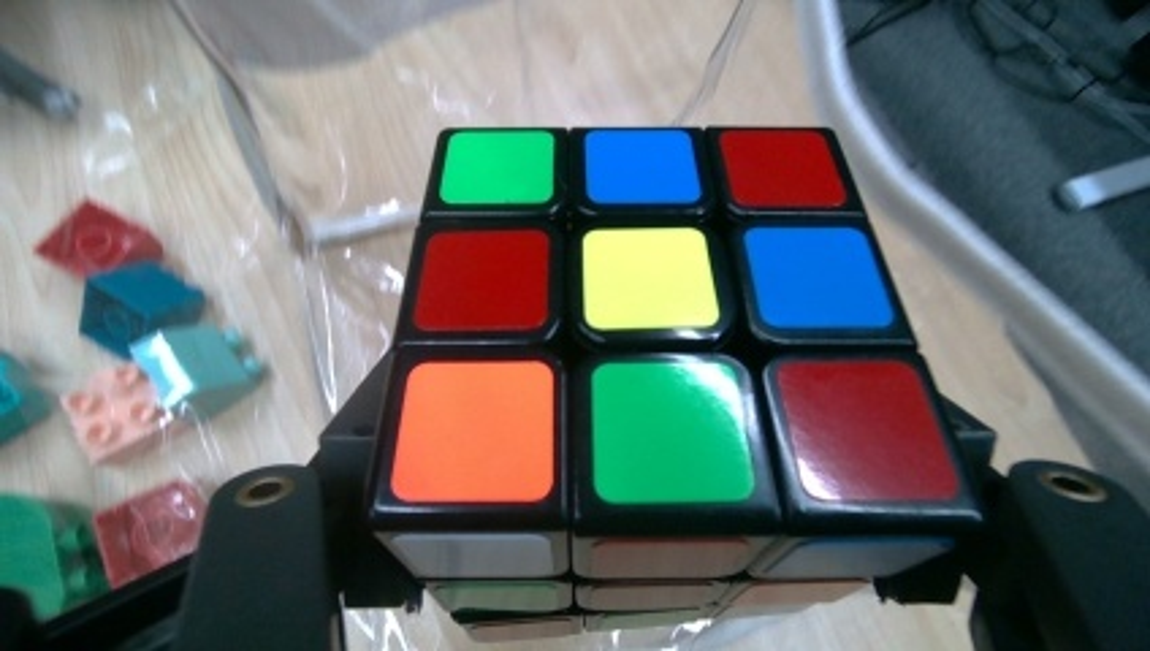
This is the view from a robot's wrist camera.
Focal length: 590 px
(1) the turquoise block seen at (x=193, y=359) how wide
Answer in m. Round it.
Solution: The turquoise block seen at (x=193, y=359): about 0.04 meters.
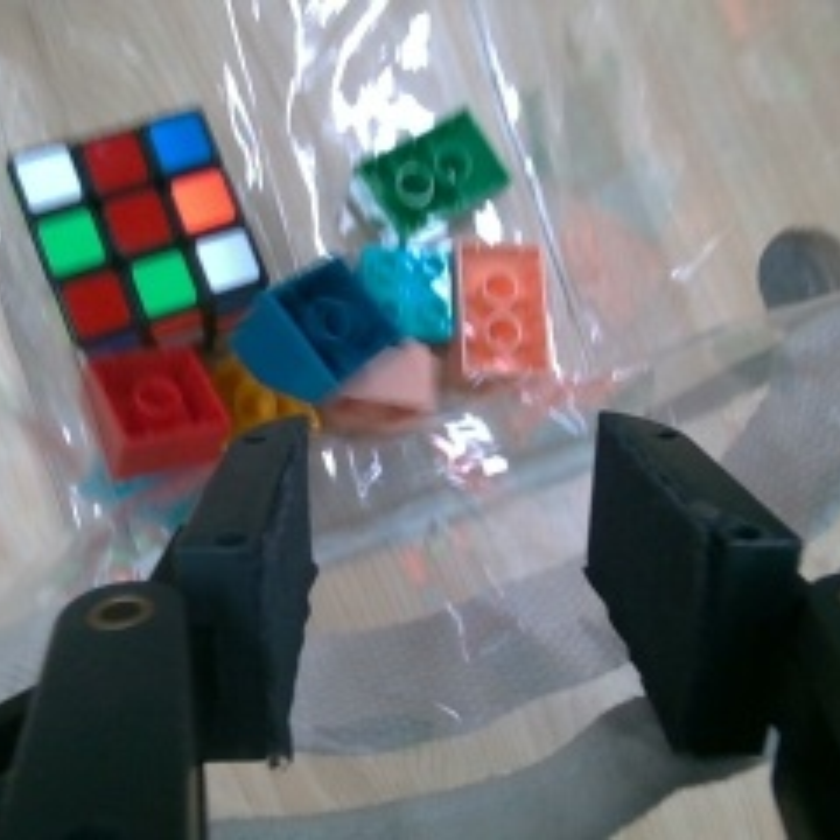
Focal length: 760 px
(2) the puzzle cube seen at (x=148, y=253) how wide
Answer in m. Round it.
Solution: The puzzle cube seen at (x=148, y=253): about 0.05 meters.
